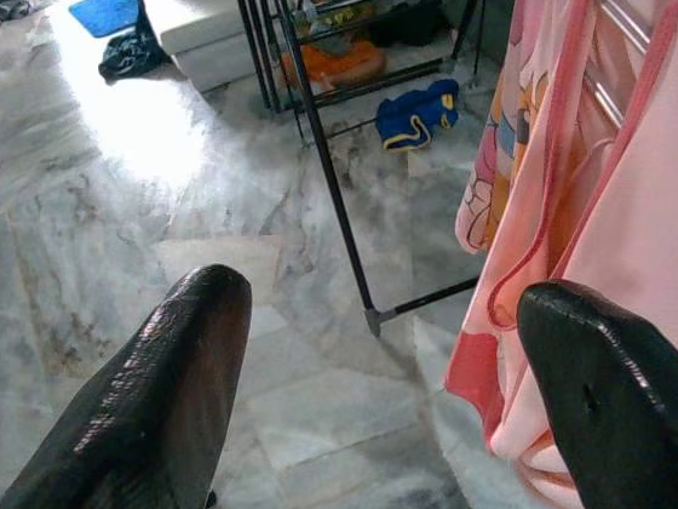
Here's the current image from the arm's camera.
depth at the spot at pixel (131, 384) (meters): 0.062
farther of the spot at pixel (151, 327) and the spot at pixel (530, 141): spot at pixel (530, 141)
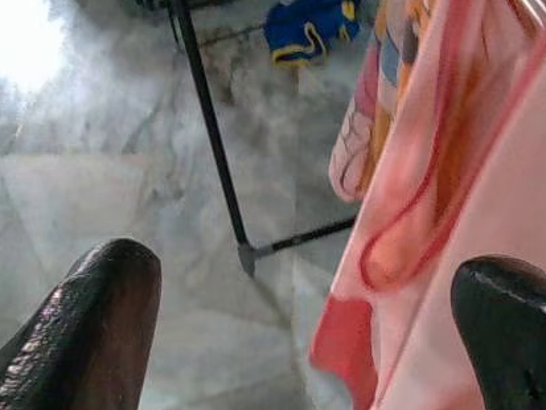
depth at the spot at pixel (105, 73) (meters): 1.229
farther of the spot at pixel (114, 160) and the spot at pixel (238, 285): spot at pixel (114, 160)
